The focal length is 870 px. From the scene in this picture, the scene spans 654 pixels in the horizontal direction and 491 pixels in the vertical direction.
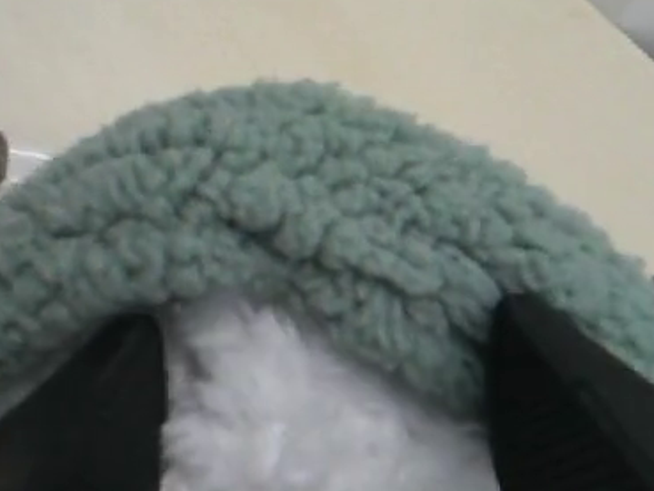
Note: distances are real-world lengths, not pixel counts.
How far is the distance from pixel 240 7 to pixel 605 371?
0.315 meters

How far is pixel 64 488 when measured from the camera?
78 millimetres

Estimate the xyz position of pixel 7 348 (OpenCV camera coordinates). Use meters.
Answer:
(-0.041, 0.013, 0.112)

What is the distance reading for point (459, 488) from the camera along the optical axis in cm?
12.7

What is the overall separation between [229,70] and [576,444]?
11.62 inches

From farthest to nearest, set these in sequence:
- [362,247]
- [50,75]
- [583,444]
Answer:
1. [50,75]
2. [362,247]
3. [583,444]

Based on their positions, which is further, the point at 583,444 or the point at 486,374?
the point at 486,374

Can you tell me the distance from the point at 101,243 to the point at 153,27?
274 mm

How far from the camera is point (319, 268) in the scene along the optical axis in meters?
0.115

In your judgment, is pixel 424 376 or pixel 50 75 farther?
pixel 50 75

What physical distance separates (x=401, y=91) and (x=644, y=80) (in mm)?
126

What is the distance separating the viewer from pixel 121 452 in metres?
0.098

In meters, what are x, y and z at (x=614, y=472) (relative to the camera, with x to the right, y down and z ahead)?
(0.026, 0.020, 0.082)

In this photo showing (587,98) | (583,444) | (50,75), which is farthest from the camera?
(587,98)

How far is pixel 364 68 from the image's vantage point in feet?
1.253

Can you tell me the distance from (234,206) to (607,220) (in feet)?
0.971

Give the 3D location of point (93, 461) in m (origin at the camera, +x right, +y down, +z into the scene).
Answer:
(-0.023, 0.021, 0.088)

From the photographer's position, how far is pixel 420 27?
0.402 m

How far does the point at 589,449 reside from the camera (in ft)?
0.289

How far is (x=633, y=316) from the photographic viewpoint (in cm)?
12.2

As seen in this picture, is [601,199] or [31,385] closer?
[31,385]

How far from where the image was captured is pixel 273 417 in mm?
122

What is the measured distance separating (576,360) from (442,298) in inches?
0.86
